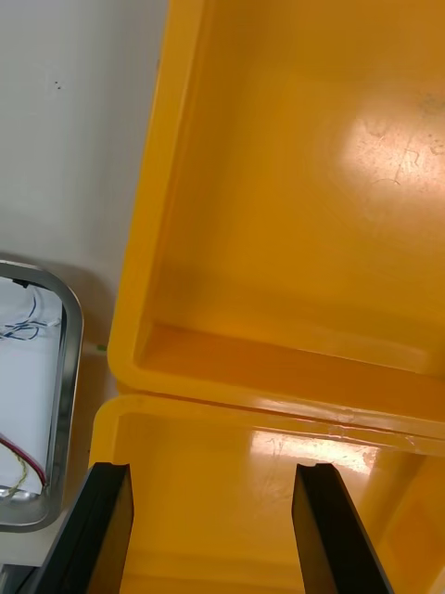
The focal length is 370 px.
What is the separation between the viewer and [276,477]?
14.40 inches

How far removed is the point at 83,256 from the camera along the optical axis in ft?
0.91

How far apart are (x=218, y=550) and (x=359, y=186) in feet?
1.30

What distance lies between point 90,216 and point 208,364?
13.7cm

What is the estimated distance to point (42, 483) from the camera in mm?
344

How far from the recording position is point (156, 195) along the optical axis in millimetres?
199

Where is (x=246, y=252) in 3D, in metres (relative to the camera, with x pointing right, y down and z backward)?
(0.024, -0.033, -0.281)

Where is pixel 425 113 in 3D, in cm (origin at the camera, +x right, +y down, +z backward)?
(14.8, -12.8, -25.3)

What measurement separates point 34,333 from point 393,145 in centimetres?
30.6

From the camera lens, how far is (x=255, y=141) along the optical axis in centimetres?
25.3

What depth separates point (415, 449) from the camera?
0.28 m

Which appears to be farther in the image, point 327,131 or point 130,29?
point 327,131

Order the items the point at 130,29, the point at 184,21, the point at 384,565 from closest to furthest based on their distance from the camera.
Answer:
the point at 184,21 < the point at 130,29 < the point at 384,565

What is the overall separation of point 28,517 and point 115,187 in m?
0.30

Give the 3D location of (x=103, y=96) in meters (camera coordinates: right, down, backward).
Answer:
(-0.073, -0.131, -0.239)

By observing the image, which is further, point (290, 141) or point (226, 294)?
point (226, 294)

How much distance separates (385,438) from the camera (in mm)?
274

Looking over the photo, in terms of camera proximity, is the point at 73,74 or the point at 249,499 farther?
the point at 249,499

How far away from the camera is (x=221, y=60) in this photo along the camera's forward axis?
0.23 metres

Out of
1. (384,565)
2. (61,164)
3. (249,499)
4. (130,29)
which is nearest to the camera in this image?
(130,29)

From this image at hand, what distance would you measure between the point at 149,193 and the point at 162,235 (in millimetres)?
40

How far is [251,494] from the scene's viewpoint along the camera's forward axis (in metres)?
0.37

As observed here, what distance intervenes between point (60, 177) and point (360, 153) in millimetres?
213
